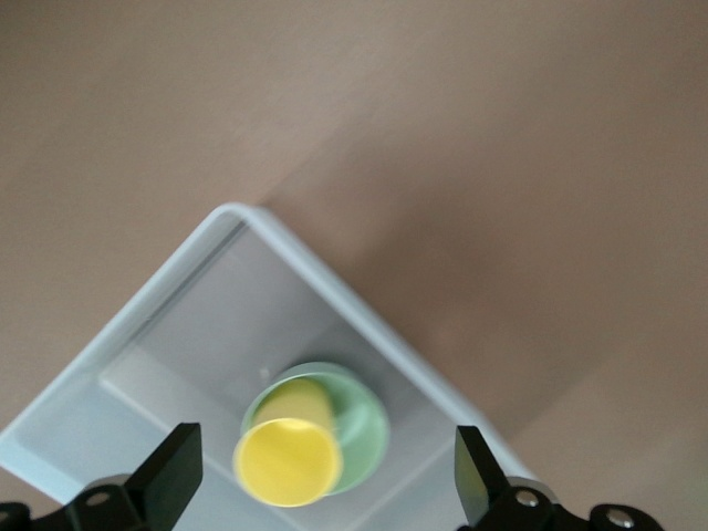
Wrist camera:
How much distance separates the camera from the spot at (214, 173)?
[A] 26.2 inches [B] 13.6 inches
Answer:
B
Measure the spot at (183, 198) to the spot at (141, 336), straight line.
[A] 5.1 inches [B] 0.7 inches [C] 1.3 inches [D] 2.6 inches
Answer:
A
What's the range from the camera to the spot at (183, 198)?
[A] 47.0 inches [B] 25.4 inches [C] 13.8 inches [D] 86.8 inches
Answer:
C
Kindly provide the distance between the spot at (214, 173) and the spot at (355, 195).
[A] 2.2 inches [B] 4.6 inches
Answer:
B
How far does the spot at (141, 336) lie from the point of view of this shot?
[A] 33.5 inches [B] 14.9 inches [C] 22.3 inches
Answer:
B
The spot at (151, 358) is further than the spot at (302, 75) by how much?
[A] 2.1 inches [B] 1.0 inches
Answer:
A
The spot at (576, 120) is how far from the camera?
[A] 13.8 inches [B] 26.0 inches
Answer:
A
